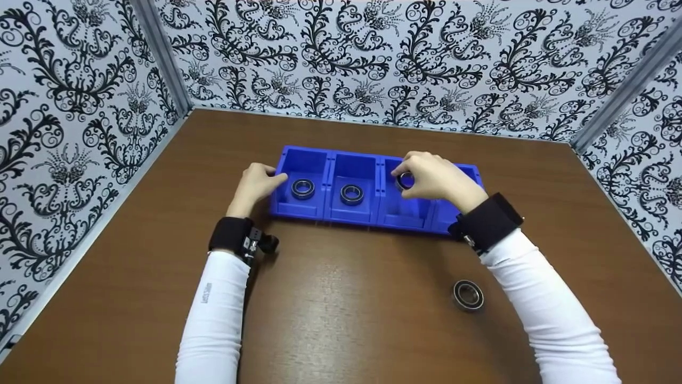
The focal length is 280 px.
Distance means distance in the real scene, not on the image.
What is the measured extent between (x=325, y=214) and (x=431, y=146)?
437 millimetres

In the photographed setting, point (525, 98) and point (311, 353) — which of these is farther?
point (525, 98)

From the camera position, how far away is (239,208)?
0.458 meters

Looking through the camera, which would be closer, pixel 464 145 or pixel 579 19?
pixel 579 19

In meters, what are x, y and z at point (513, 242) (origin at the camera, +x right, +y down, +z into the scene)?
(0.222, 0.067, 0.354)

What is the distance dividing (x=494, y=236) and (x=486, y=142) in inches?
22.84

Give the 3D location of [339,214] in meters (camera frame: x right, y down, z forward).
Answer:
(0.001, 0.050, 0.559)

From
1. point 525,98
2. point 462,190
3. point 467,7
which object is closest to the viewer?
point 462,190

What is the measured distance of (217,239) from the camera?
440 mm

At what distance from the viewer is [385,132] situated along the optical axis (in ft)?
2.768

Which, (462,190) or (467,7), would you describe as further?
(467,7)

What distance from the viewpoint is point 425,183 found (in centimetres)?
42.7

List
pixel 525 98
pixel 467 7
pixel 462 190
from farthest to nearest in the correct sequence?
pixel 525 98 > pixel 467 7 > pixel 462 190

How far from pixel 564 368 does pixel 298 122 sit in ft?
2.571

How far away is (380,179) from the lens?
1.875ft

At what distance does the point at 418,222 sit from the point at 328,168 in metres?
0.214

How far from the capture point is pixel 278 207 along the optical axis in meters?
0.558

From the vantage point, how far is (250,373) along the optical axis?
394 millimetres

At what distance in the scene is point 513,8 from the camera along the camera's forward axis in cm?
59.4

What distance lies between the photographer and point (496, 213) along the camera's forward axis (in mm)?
367

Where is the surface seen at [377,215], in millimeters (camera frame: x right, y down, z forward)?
(76, 51, 551)

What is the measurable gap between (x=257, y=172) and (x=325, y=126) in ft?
1.281

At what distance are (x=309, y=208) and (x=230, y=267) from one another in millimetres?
192
